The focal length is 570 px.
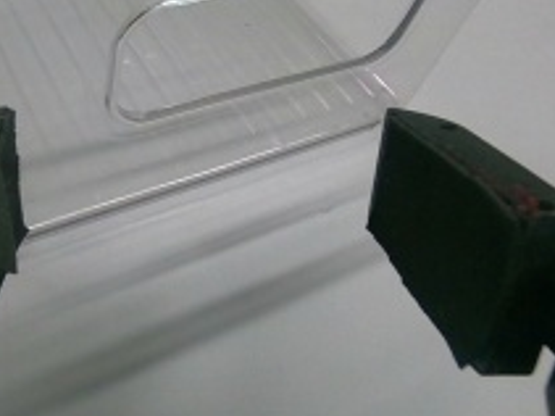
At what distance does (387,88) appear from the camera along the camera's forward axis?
201mm

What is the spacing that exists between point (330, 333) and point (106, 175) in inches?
2.99

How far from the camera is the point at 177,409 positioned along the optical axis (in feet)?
0.432

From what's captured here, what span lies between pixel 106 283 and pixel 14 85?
62mm

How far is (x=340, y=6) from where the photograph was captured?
248 millimetres

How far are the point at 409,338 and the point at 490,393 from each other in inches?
0.94

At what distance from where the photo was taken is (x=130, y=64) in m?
0.188

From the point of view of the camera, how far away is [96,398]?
0.127 meters

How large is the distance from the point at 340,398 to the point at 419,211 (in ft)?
0.212

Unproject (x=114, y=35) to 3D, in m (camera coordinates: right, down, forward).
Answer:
(-0.030, -0.032, 0.102)

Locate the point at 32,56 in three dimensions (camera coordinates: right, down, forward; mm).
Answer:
(-43, -27, 94)

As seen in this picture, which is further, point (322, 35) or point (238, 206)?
point (322, 35)

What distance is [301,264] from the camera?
16.7 cm

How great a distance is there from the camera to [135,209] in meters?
0.159

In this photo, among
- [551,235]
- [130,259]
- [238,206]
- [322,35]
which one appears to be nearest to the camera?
[551,235]

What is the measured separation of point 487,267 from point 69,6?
0.076m

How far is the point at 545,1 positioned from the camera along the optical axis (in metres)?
0.301

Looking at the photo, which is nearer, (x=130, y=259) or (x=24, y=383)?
(x=24, y=383)

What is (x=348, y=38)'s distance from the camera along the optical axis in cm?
23.5

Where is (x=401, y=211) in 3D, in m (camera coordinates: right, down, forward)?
(0.022, 0.001, 0.109)

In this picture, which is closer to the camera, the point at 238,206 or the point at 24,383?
the point at 24,383

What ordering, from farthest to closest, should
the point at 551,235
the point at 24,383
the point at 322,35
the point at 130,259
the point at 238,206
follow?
1. the point at 322,35
2. the point at 238,206
3. the point at 130,259
4. the point at 24,383
5. the point at 551,235

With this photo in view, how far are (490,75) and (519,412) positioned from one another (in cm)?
14.0
